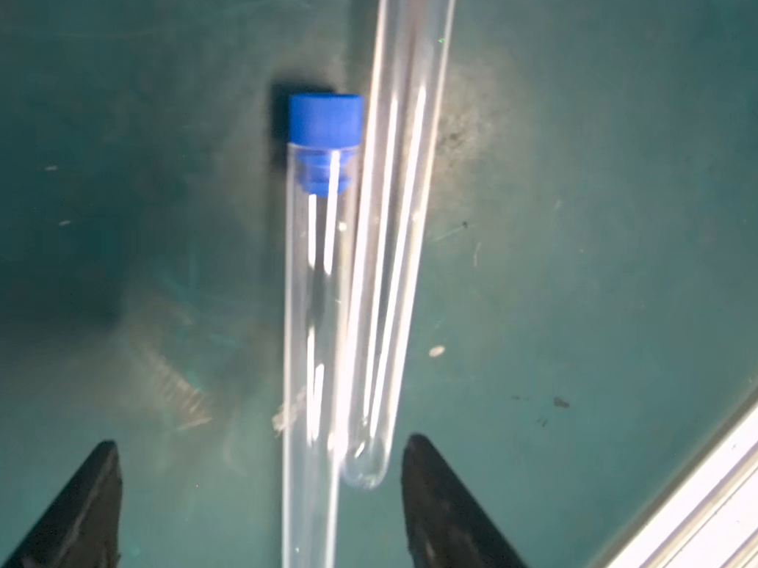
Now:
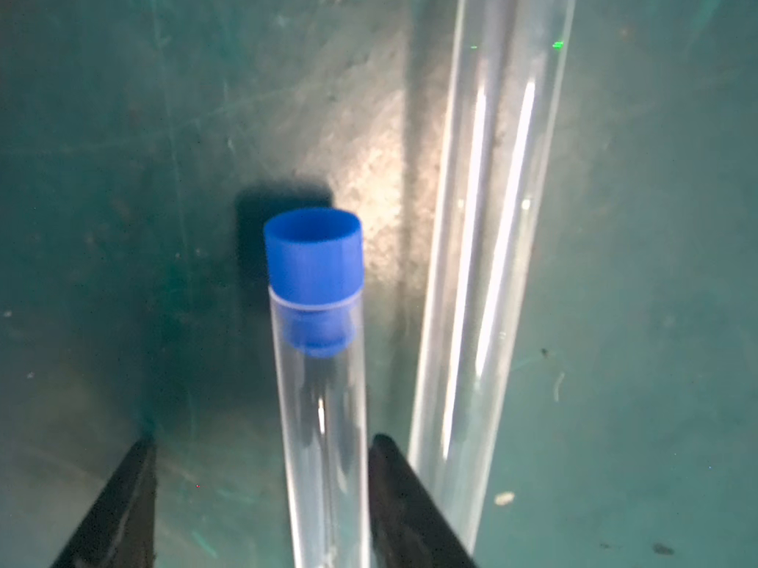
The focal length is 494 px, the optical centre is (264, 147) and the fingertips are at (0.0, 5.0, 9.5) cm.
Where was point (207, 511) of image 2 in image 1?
[200, 353]
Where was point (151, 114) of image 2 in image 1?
[173, 12]
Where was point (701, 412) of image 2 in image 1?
[586, 282]
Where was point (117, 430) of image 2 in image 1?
[131, 275]
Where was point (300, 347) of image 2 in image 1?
[310, 192]
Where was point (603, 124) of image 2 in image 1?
[503, 42]
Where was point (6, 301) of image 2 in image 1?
[51, 157]
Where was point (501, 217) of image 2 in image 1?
[416, 108]
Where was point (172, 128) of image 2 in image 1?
[188, 23]
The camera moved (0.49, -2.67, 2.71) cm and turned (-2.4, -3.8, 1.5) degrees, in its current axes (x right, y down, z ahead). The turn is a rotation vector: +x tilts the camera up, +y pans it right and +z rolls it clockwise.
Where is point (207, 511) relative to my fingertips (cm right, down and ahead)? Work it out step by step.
In image 1: (200, 353)
Lens distortion: small
With the camera's turn undone = (200, 353) rotated by (2.4, 3.8, -1.5) degrees = (239, 329)
Shift in y = 329 - 511 = -182 px
Pixels from centre = 329 - 147 = 182 px
Depth = (focal length · move down - pixels from centre · move ahead) / shift = (494 · (-2.67) - 182 · 2.71) / (-182) = (-1318.98 - 493.22) / (-182) = -1812.2 / (-182) = 10.0 cm
Right of the camera ≈ -1.1 cm
Down from the camera ≈ 6.9 cm
From the fingertips = (right, down, depth) - fingertips = (-1.1, 6.9, 10.0) - (0.0, 5.0, 9.5) = (-1.1, 1.9, 0.5) cm
Is that point where the fingertips would close? no
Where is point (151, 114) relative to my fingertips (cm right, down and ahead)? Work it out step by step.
In image 1: (173, 12)
Lens distortion: small
With the camera's turn undone = (173, 12) rotated by (2.4, 3.8, -1.5) degrees = (202, -7)
Shift in y = -7 - 114 = -121 px
Pixels from centre = -7 - 147 = -154 px
Depth = (focal length · move down - pixels from centre · move ahead) / shift = (494 · (-2.67) - (-154) · 2.71) / (-121) = (-1318.98 - (-417.34)) / (-121) = -901.64 / (-121) = 7.5 cm
Right of the camera = (x - centre x) · depth / focal length = (151 - 264) · 7.5 / 494 = -1.7 cm
Down from the camera = (y - centre y) · depth / focal length = (114 - 147) · 7.5 / 494 = -0.5 cm
From the fingertips = (right, down, depth) - fingertips = (-1.7, -0.5, 7.5) - (0.0, 5.0, 9.5) = (-1.7, -5.5, -2.0) cm
Is that point where the fingertips would close? no
